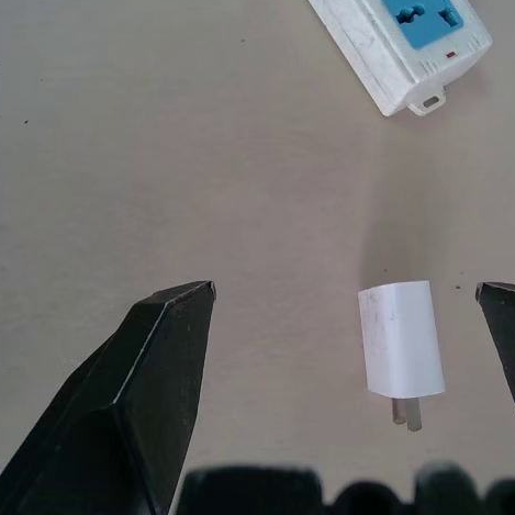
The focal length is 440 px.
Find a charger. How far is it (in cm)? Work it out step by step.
Location: (402, 338)
Opposite edges: (365, 362), (439, 352)
Apparent size = √((439 - 365)² + (362 - 352)²) = 75 px
Actual size ≈ 3.4 cm
Distance from the camera = focal length · actual size / apparent size = 440 · 3.4 / 75 = 19.9 cm
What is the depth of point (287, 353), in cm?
21.1
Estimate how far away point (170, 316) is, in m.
0.07
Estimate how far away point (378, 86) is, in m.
0.23
